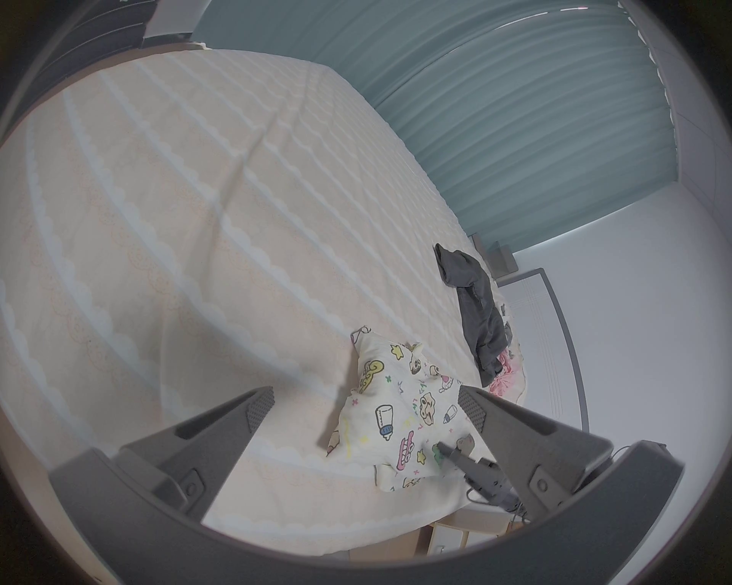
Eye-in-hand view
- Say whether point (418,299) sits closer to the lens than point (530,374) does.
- Yes.
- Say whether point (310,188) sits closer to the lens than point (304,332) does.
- No.
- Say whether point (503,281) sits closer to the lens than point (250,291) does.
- No.
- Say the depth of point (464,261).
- 63.9 cm.
